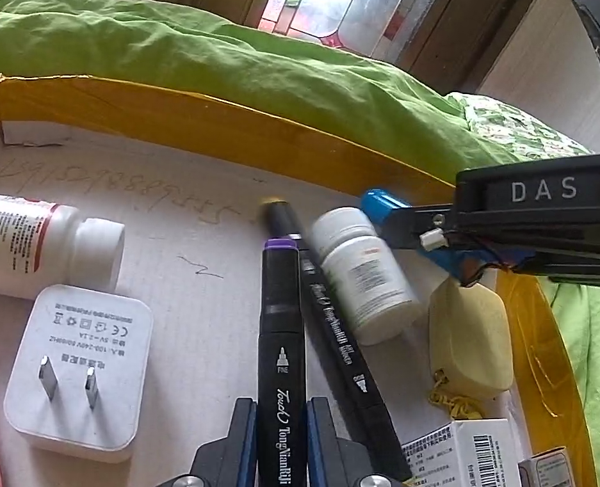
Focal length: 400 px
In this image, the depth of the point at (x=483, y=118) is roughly 38.7 centimeters.
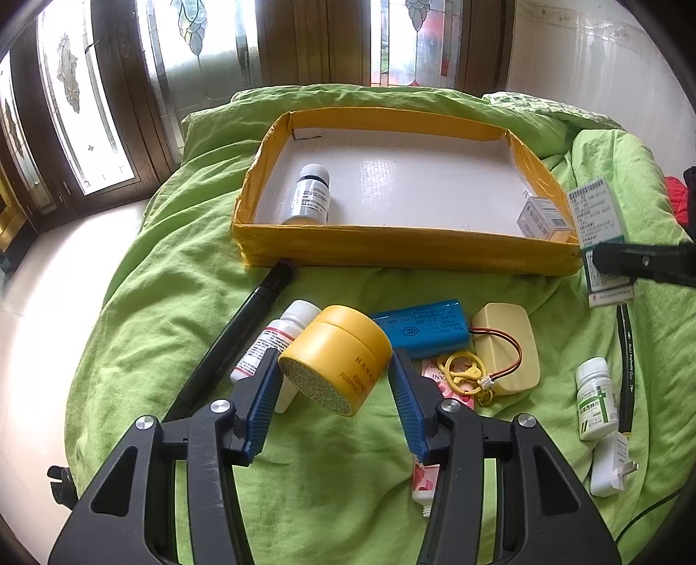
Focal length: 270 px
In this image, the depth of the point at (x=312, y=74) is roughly 77.8 centimeters.
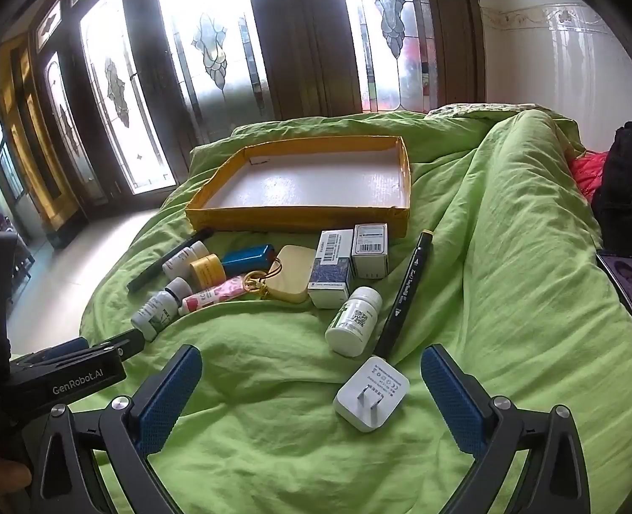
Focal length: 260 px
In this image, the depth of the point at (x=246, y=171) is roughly 48.7 centimeters.
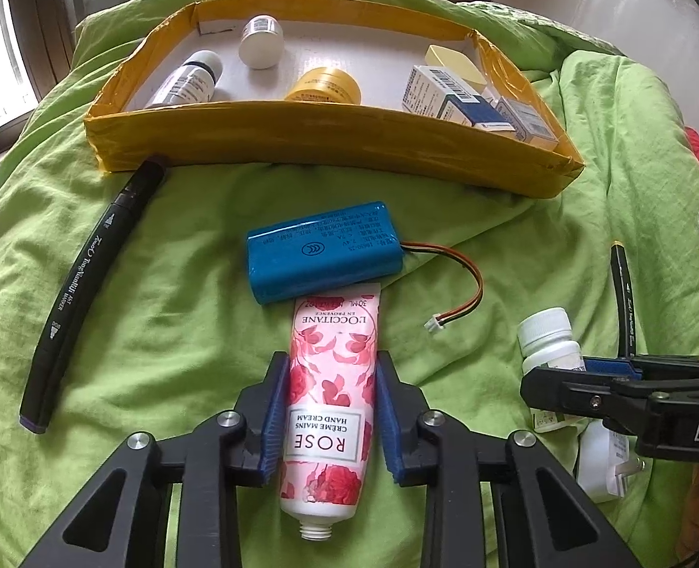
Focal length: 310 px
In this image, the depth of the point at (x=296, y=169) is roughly 15.3 centimeters.
